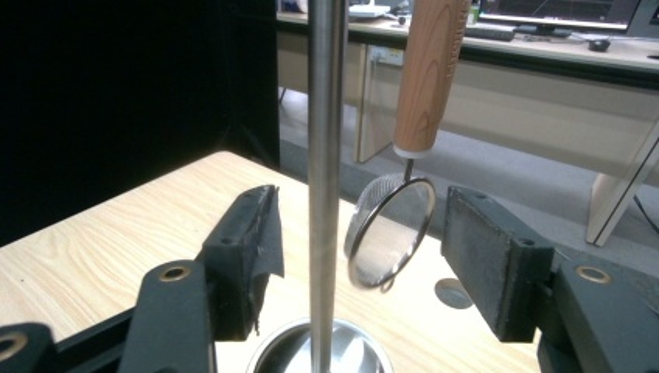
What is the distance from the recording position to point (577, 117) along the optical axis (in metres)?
1.281

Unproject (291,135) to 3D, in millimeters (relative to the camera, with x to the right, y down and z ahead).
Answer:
(-241, -339, 2223)

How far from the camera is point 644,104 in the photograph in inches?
45.60

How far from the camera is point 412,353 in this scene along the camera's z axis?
359 mm

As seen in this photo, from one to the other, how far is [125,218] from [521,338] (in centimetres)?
58.0

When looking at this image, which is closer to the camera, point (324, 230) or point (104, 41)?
point (324, 230)

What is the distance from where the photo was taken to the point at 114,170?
1044 millimetres

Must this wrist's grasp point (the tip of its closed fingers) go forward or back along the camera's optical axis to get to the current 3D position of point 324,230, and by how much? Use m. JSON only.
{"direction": "forward", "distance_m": 0.101}

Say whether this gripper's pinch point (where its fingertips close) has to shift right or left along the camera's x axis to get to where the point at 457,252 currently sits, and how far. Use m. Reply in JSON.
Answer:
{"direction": "right", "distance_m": 0.028}

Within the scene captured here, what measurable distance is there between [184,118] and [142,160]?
20.5 centimetres

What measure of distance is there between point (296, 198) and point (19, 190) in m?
0.781

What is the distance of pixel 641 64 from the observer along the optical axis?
80.1cm

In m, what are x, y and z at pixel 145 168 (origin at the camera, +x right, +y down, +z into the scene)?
(-0.616, -0.063, 1.132)

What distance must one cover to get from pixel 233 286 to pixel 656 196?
7.932 feet

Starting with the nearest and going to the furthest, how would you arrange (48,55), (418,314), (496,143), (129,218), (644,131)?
(418,314), (129,218), (48,55), (644,131), (496,143)

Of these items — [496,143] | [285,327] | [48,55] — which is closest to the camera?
[285,327]

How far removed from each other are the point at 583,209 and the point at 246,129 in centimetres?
167.5

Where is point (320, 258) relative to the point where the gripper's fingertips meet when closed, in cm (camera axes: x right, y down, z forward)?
(-1.4, 3.9, 11.3)

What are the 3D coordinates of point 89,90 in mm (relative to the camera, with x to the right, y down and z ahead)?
(-654, -265, 916)

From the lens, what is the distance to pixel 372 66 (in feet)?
5.330

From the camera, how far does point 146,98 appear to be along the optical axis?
1.056 meters

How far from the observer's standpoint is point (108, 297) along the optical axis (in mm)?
406

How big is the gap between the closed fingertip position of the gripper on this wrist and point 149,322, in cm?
7.1

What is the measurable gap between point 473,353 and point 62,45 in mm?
1088

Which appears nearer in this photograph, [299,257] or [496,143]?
[299,257]

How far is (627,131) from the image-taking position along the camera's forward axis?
47.87 inches

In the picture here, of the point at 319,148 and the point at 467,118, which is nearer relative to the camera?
the point at 319,148
